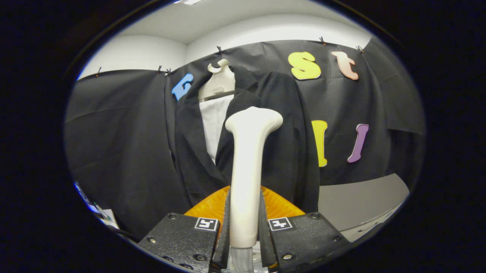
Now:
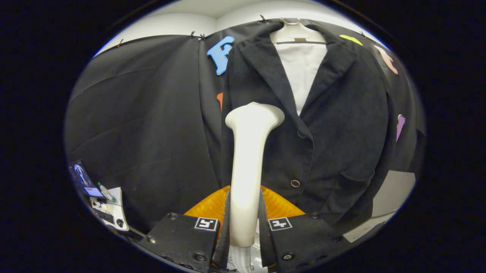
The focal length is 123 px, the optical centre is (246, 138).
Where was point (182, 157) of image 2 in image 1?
[158, 188]
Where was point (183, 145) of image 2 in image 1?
[157, 178]
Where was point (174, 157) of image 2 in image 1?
[151, 188]
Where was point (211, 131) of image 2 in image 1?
[179, 165]
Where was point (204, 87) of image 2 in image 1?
[170, 126]
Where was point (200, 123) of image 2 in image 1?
[169, 159]
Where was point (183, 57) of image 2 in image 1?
[152, 97]
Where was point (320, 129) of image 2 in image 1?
[227, 172]
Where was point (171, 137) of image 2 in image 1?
[146, 171]
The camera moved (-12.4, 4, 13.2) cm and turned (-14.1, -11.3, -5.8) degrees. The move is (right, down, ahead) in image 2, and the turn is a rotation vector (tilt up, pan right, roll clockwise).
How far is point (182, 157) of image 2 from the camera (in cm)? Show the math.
Match in image 1: (158, 188)
Lens distortion: too large to triangulate
Depth by eye ≈ 79.6 cm
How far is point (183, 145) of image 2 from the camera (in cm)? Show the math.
Match in image 1: (157, 178)
Lens distortion: too large to triangulate
Depth by eye ≈ 78.3 cm
